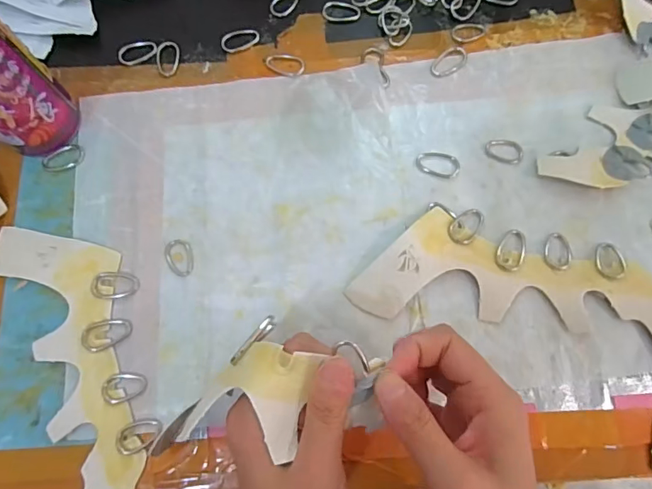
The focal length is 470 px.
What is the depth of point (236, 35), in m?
0.403
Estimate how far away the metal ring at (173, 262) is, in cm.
35.3
